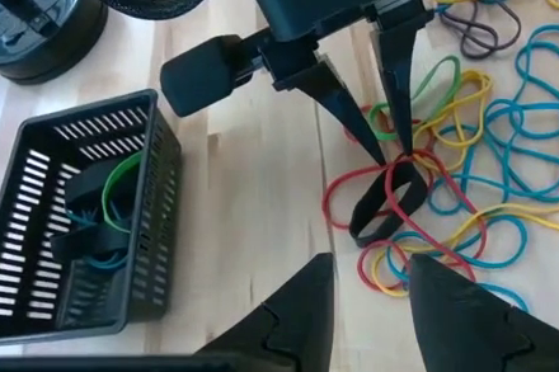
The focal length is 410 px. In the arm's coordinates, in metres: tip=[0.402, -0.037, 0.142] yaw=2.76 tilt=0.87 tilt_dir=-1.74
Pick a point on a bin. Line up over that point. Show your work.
Bin: pixel (64, 227)
Where the gripper would land: (413, 346)
Offset right in the image ≈ -0.241 m
Offset up in the image ≈ 0.088 m
Image right, in the arm's axes = (cos(yaw), sin(yaw)) = (cos(2.76), sin(2.76)) = (-0.928, 0.372)
Image up, in the arm's axes = (-sin(yaw), cos(yaw)) = (-0.372, -0.928)
Move = offset right × image right + offset up × image up = -0.241 × (-0.928, 0.372) + 0.088 × (-0.372, -0.928) = (0.191, -0.171) m
Goal = tip + move = (0.402, -0.037) + (0.191, -0.171) = (0.593, -0.208) m
Length of the move = √(0.191² + (-0.171)²) = 0.256 m
Lined up before moving (within 0.02 m)? 0.256 ≥ 0.02, so no
